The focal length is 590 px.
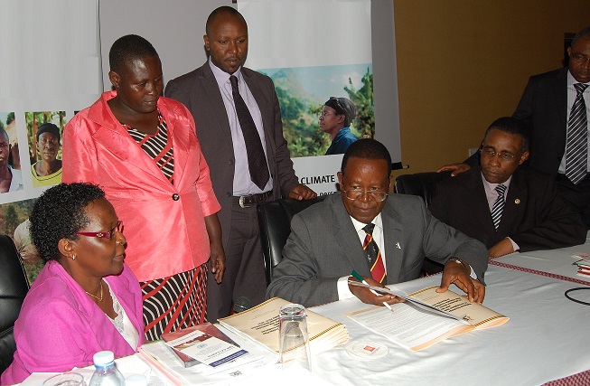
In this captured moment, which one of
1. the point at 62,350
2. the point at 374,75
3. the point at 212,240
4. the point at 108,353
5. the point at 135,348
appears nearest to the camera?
the point at 108,353

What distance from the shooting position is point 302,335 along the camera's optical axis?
1612 millimetres

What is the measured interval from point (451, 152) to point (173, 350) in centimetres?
475

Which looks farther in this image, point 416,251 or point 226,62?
point 226,62

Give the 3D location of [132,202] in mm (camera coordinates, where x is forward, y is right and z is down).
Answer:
(2398, -664, 41)

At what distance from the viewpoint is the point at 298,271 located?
226cm

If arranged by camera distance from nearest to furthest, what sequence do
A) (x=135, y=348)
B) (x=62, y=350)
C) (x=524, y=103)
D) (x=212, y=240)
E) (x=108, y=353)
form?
(x=108, y=353)
(x=62, y=350)
(x=135, y=348)
(x=212, y=240)
(x=524, y=103)

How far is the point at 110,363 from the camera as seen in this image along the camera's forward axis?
1.34 m

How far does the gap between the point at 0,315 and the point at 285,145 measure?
75.3 inches

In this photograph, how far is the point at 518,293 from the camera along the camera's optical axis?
2189 millimetres

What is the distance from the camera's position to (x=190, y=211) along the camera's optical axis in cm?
255

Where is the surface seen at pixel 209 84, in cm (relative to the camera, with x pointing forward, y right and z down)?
(316, -46, -58)

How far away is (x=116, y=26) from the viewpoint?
3.83m

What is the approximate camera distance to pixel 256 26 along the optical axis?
388 centimetres

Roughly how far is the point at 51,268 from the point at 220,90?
1606 millimetres

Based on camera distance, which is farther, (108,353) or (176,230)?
(176,230)

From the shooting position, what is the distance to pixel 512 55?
6285 mm

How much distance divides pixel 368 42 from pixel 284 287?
2633 millimetres

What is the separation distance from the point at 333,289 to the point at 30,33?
2.00 metres

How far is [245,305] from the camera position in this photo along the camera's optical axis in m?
2.94

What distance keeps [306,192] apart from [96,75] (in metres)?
1.41

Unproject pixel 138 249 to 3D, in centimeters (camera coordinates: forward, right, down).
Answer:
(242, -64, 23)

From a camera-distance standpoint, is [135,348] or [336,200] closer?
[135,348]
